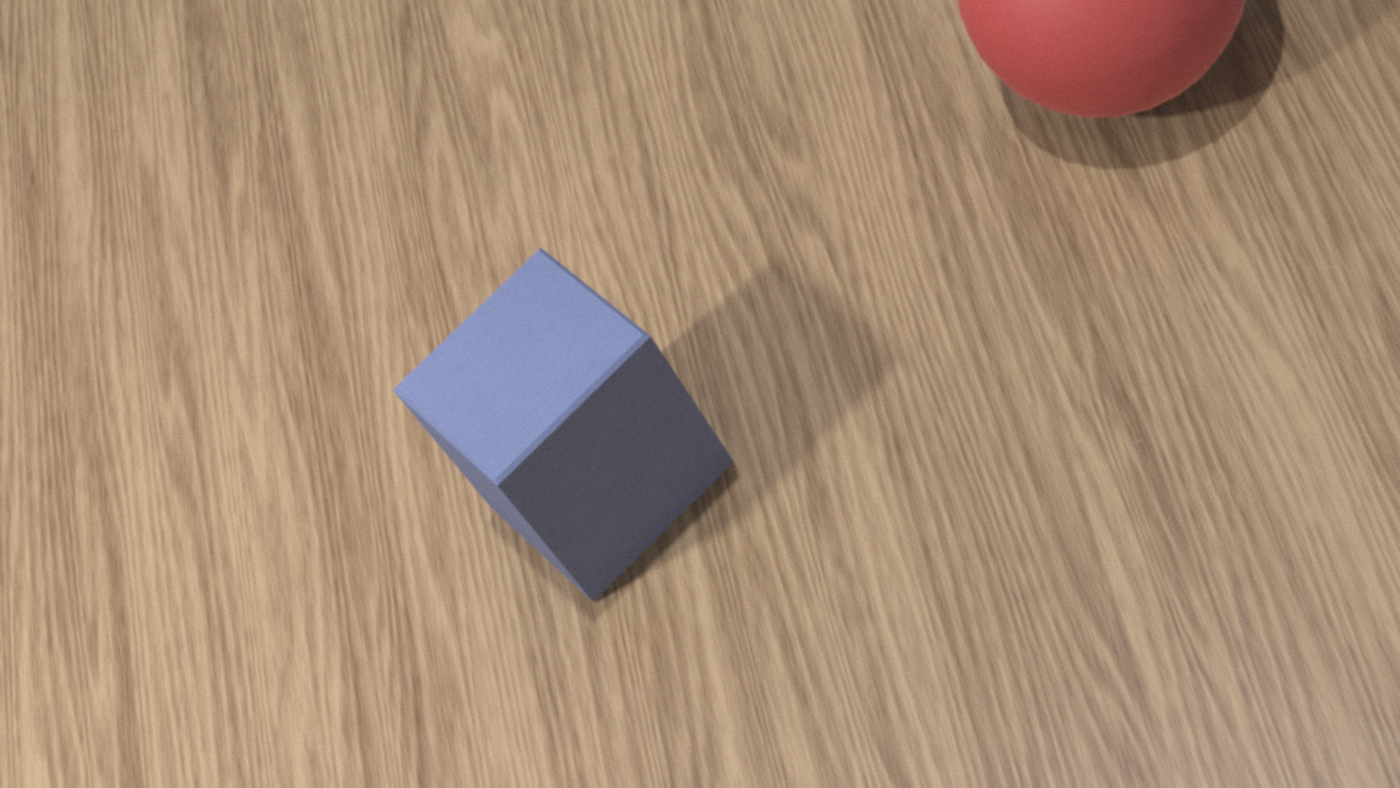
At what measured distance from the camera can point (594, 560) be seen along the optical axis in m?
0.734

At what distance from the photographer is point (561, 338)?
706mm

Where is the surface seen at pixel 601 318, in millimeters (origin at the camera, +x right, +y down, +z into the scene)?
(-27, -21, 705)

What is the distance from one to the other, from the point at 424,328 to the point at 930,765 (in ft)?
0.771

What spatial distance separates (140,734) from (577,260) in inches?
7.76

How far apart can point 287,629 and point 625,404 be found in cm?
14.3

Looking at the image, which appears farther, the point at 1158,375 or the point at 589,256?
the point at 589,256

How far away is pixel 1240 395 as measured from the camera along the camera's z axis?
709 mm

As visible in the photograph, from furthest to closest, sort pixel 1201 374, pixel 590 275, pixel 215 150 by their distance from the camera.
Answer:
pixel 215 150 → pixel 590 275 → pixel 1201 374

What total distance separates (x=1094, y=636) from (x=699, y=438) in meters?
0.127

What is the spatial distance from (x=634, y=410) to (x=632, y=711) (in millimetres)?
85

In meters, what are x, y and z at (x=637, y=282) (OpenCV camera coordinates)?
(-0.019, -0.034, 0.801)

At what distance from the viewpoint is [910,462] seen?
0.734 m

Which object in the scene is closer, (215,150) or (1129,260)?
(1129,260)

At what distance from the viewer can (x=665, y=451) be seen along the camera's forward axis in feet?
2.391

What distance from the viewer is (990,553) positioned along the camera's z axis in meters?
0.710

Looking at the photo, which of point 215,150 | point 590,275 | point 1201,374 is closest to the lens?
point 1201,374

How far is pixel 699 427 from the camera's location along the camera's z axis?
28.87 inches

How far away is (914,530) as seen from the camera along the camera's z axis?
28.41 inches

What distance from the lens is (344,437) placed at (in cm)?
80.9

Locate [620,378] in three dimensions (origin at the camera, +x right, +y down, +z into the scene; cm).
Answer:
(-2.1, -0.4, 69.9)

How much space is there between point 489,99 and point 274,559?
175 millimetres

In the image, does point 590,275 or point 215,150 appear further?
point 215,150
